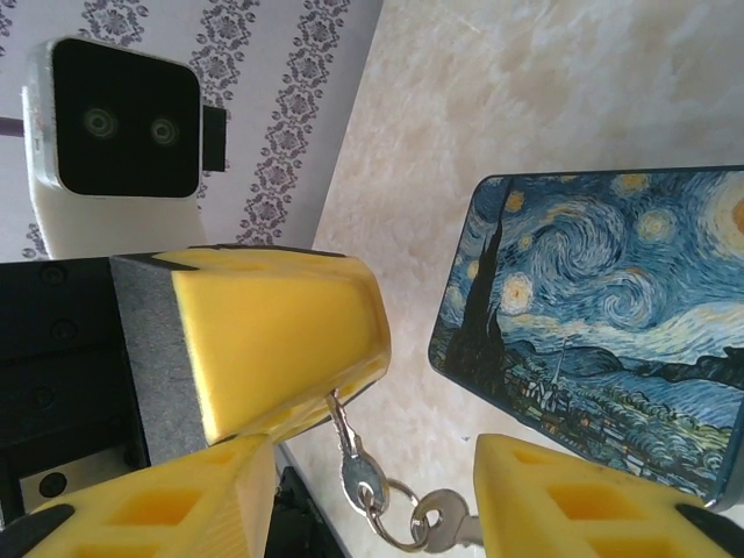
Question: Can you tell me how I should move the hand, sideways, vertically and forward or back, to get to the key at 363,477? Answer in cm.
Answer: 0.3 centimeters left, then 0.9 centimeters down, then 0.3 centimeters forward

